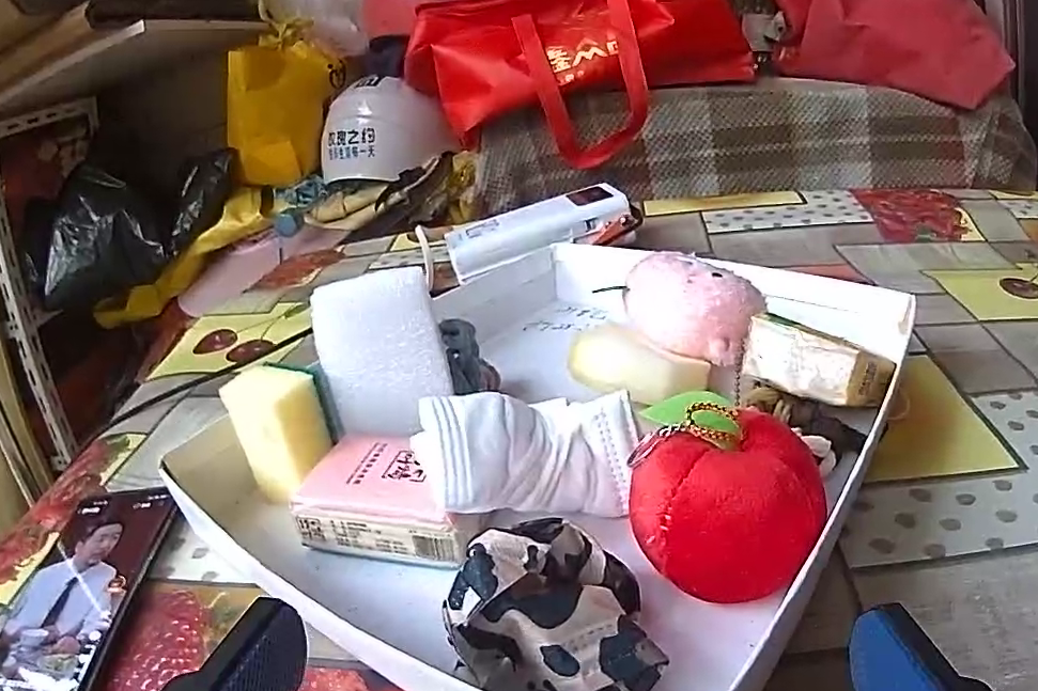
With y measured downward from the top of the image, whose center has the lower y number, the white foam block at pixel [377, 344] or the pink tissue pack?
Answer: the white foam block
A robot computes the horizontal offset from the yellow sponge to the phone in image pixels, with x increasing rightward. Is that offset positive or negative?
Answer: negative
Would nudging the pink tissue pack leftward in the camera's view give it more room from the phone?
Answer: no
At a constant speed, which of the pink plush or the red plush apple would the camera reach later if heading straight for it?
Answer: the pink plush
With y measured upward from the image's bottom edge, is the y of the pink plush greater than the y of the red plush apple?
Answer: yes
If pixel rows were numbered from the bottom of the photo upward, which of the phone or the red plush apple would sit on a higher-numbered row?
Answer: the red plush apple
